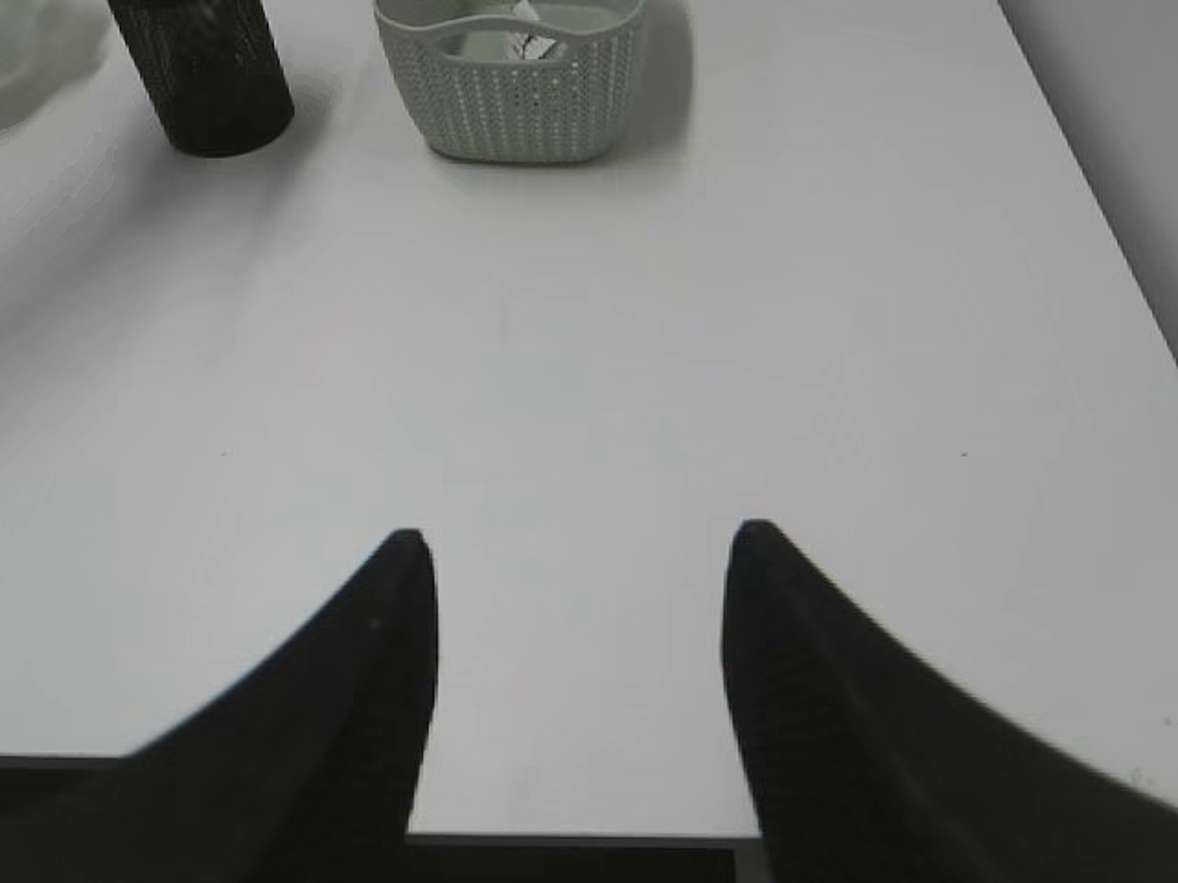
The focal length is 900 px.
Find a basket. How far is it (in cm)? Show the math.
Pixel: (485, 105)
Edges: (396, 81), (637, 81)
Apparent size = 637 - 396 = 241 px
True size ≈ 13.1 cm
Depth = focal length * true size / apparent size = 900 * 13.1 / 241 = 48.9 cm
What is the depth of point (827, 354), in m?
0.432
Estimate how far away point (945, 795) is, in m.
0.064
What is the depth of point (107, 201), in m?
0.516
